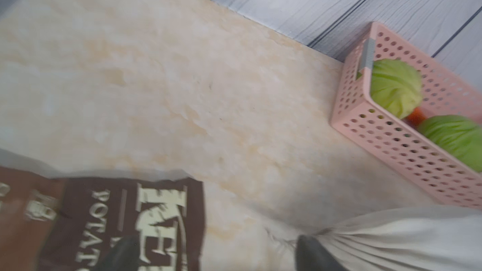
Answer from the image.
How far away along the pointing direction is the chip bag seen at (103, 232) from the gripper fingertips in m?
0.065 m.

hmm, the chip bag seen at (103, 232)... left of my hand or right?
Left.

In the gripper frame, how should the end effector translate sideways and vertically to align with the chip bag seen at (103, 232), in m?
0.089 m to the left; 0.080 m down.

